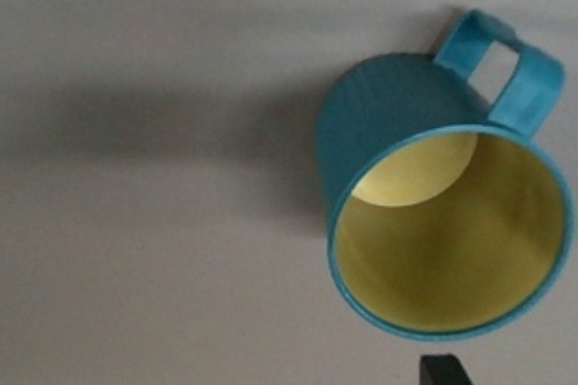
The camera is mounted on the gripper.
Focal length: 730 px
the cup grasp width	0.078m
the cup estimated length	0.114m
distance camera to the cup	0.319m
